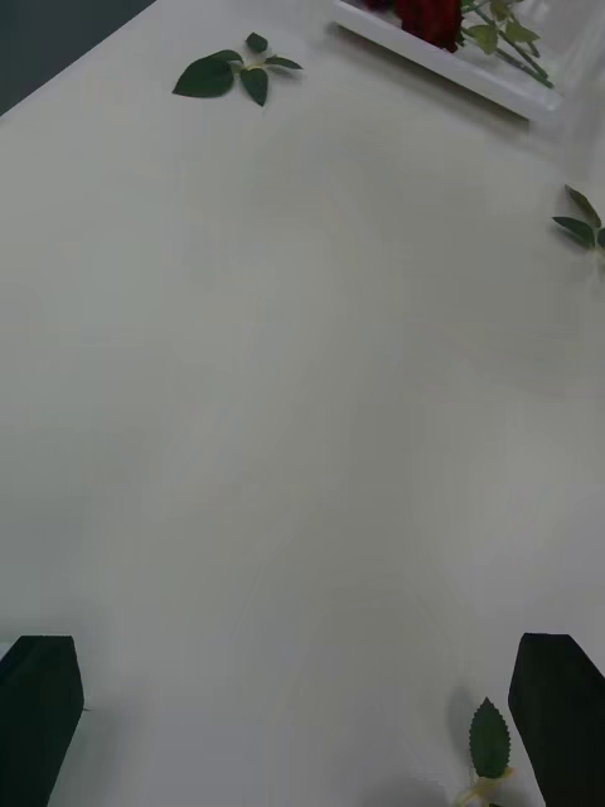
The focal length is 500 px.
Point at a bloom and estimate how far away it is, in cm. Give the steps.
Position in the image: (440, 23)
Endpoints: (402, 26), (460, 26)
Apparent size = 460 - 402 = 58 px
Physical size ~ 7.6 cm
Depth = focal length * physical size / apparent size = 500 * 7.6 / 58 = 65.5 cm
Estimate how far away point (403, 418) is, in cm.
42.8
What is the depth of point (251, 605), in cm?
34.1
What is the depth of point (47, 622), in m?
0.312
